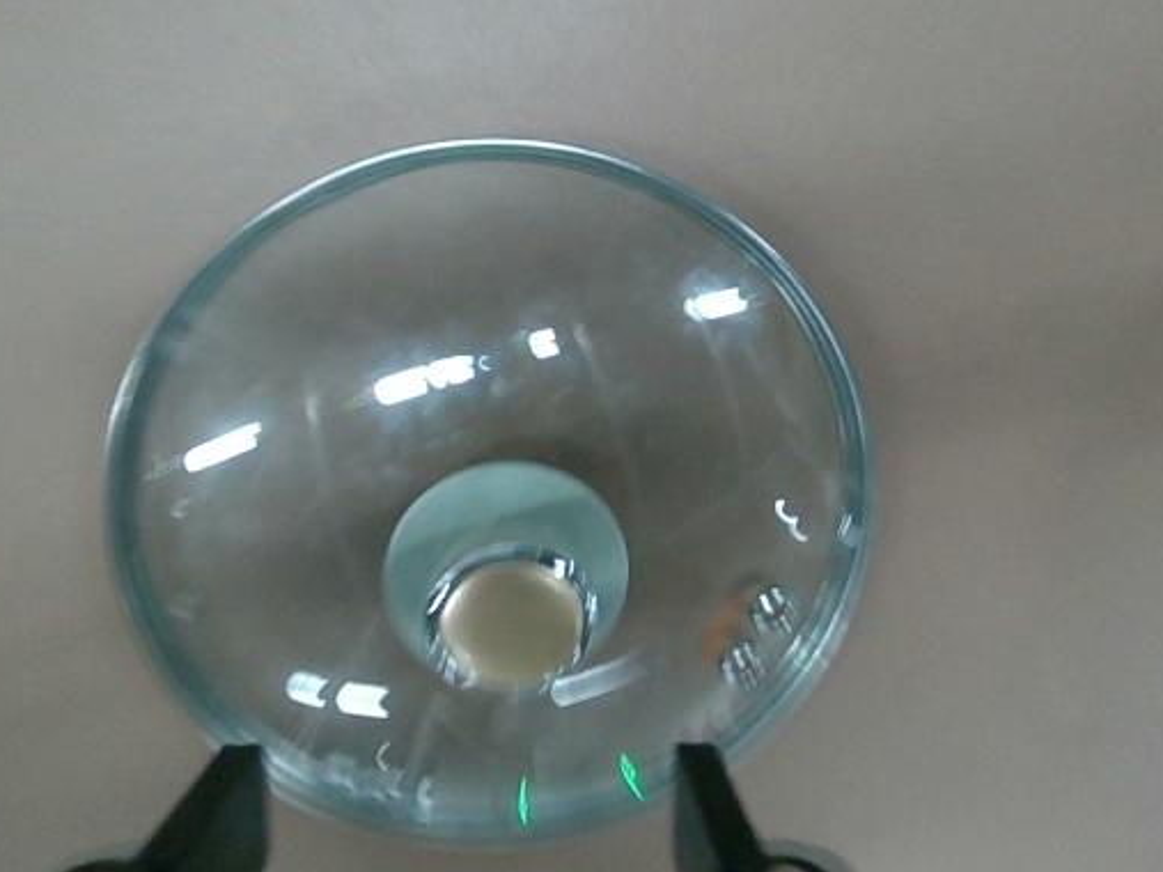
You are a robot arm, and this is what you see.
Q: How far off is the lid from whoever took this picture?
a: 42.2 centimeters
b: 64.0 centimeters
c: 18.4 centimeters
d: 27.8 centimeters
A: d
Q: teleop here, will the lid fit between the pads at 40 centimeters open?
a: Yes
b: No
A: a
